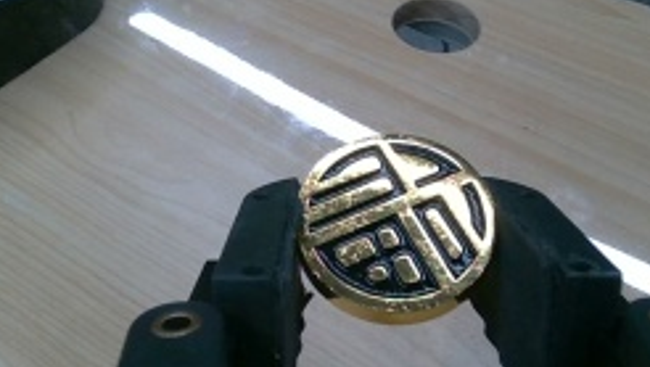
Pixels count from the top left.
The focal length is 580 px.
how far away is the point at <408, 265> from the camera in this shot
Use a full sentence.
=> The camera is separated from the point at <408, 265> by 0.085 metres.
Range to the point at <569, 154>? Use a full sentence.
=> Relative to the camera, the point at <569, 154> sits at a depth of 0.267 metres.
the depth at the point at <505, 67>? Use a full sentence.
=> The photo places the point at <505, 67> at a depth of 0.304 metres.
